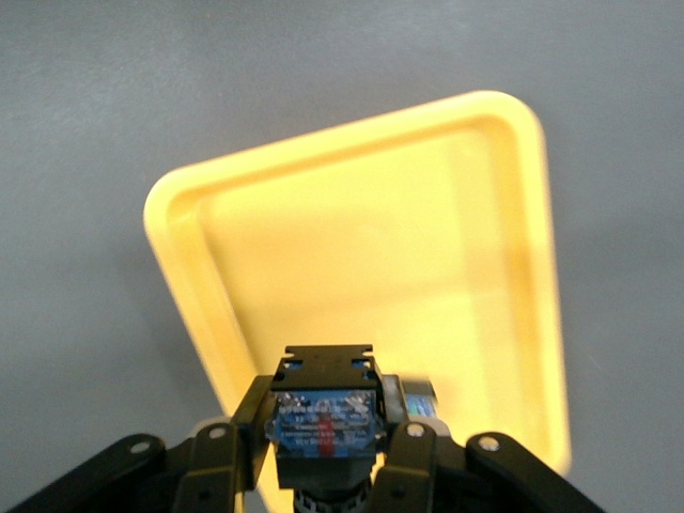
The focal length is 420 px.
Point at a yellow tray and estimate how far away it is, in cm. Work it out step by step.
Location: (392, 232)
Edges: (180, 311), (555, 278)
Apparent span = sqrt((555 - 180)**2 + (311 - 278)**2) = 376 px
Real span ~ 27.0 cm
Depth = focal length * real span / apparent span = 420 * 27.0 / 376 = 30.2 cm
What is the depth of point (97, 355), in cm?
34.5
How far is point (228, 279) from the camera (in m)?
0.316
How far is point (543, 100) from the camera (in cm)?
27.5
